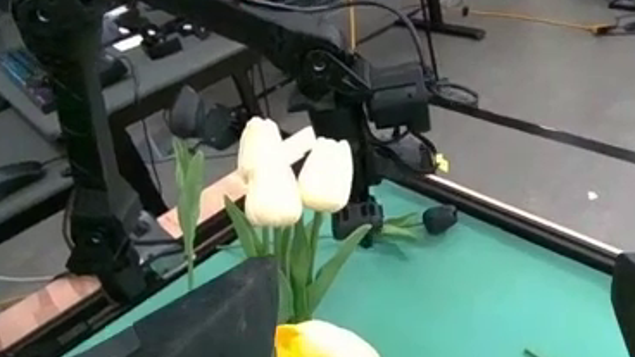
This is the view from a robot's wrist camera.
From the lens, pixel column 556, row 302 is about 57 centimetres away.
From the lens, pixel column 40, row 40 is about 56 centimetres away.
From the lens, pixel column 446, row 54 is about 328 centimetres away.
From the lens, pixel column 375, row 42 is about 362 centimetres away.
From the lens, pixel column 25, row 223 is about 103 centimetres away.
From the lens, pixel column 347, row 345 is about 22 centimetres away.
